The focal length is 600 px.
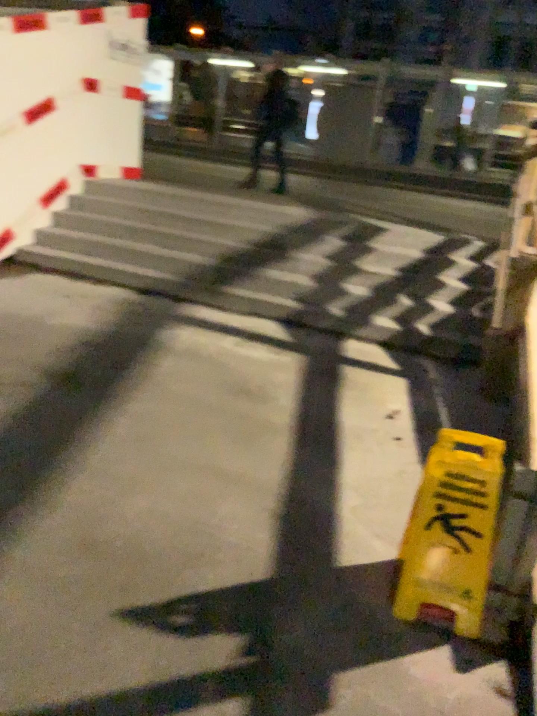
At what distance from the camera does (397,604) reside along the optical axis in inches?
78.1

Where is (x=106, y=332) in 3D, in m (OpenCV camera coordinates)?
(-1.21, -0.13, 4.50)

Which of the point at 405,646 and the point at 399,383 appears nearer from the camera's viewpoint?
the point at 405,646

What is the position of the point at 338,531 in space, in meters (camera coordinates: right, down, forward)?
(0.29, 0.74, 2.44)

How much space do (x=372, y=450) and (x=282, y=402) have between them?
2.29 feet

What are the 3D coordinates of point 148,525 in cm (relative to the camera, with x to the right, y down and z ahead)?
(-46, 67, 230)

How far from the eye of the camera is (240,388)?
3.79 metres

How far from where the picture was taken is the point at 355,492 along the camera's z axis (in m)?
2.75

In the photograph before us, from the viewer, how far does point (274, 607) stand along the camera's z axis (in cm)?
197

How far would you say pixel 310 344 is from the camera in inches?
194

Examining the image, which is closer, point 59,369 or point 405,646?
point 405,646

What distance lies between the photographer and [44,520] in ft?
7.39

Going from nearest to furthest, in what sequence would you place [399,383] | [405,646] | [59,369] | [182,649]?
1. [182,649]
2. [405,646]
3. [59,369]
4. [399,383]

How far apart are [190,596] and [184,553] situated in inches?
8.5

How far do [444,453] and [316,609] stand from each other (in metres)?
0.67

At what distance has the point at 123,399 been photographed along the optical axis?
133 inches

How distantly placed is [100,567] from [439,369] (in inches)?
127

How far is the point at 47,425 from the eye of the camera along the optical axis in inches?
117

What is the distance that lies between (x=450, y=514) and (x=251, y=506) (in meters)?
0.86

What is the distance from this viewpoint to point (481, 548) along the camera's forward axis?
199 centimetres

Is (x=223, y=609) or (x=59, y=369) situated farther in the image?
(x=59, y=369)

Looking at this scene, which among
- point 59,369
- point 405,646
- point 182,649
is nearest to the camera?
point 182,649

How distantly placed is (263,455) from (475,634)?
4.28 ft
